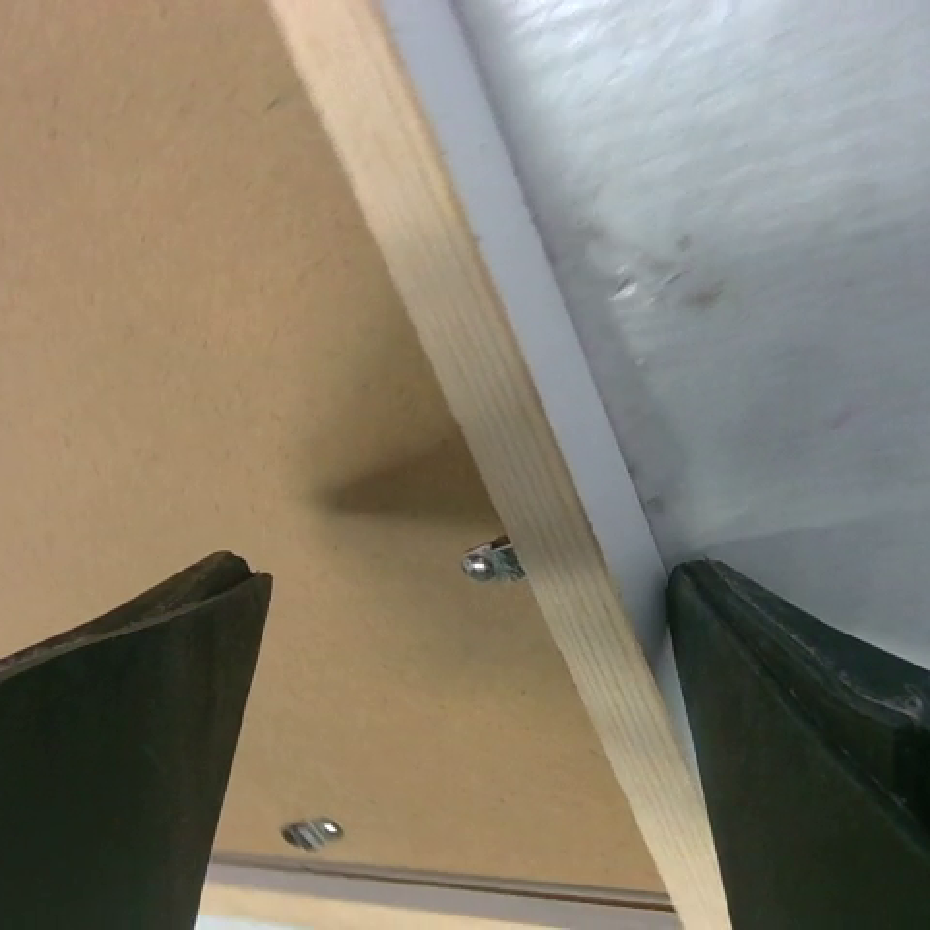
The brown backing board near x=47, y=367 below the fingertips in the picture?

no

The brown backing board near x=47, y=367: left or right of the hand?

left

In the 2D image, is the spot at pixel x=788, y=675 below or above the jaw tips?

below

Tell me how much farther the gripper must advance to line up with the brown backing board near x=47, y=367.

5.2 cm

